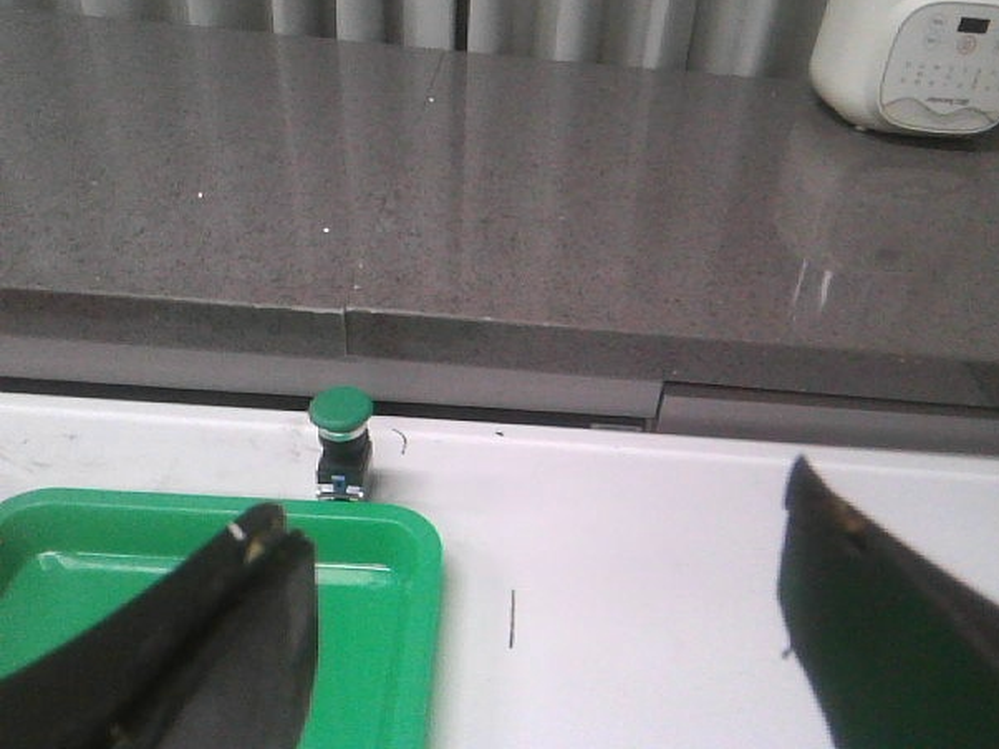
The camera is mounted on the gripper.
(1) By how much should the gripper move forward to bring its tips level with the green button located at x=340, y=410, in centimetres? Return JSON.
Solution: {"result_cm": 34.4}
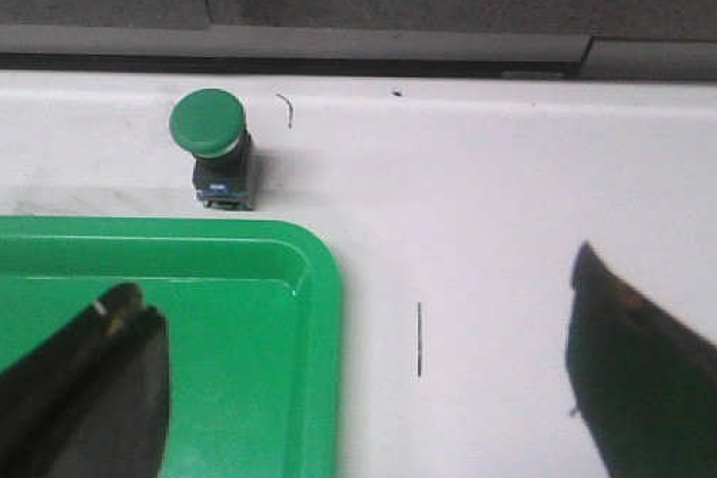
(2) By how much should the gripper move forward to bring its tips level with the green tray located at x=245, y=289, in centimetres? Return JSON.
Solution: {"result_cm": 23.0}
